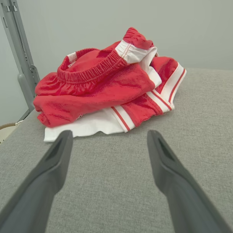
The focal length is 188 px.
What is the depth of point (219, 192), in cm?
19.8
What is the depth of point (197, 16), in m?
0.642
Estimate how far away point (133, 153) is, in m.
0.246
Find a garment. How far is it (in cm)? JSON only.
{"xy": [107, 84], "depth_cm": 27.6}
